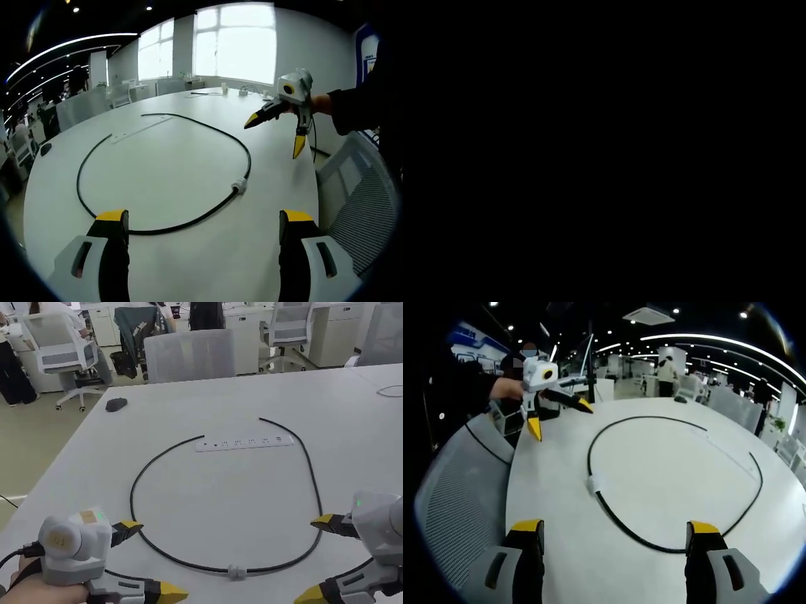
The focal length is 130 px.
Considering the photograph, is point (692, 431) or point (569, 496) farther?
point (692, 431)

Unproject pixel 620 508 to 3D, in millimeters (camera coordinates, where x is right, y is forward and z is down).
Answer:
(16, 192, 77)

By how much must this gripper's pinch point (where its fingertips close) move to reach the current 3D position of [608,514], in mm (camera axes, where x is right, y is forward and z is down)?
(-5, 58, 22)

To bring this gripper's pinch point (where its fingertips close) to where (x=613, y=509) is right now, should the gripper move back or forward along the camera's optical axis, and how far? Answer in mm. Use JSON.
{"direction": "forward", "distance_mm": 65}

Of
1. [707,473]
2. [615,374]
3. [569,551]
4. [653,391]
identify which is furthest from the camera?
[615,374]

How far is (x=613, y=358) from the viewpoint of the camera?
4495 millimetres

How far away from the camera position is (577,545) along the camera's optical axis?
0.145 m

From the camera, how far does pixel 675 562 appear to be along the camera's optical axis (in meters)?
0.116

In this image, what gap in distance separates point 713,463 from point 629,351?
6068 mm

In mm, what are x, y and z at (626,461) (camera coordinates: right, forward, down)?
(35, 282, 7)

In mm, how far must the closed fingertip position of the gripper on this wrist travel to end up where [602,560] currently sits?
66

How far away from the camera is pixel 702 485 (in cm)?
21.6

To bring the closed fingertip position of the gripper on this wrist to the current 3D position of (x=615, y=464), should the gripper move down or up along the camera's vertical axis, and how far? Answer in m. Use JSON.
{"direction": "up", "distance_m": 0.049}

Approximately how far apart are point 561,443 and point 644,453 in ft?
0.718

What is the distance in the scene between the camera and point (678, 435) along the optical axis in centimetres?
37.7

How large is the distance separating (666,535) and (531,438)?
446mm

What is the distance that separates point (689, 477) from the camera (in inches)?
9.33

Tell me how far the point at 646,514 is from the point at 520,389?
0.366 metres

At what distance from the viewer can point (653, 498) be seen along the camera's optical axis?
0.204m

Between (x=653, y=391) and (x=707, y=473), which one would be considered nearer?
(x=707, y=473)

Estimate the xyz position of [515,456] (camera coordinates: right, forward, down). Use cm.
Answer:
(-26.5, 31.0, -0.7)

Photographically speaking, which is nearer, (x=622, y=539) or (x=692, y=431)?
(x=622, y=539)

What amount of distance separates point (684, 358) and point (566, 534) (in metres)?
6.256

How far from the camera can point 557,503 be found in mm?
198

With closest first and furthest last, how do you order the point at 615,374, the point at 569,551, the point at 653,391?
the point at 569,551, the point at 653,391, the point at 615,374

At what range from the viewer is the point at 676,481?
0.230 meters

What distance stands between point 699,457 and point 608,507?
263mm
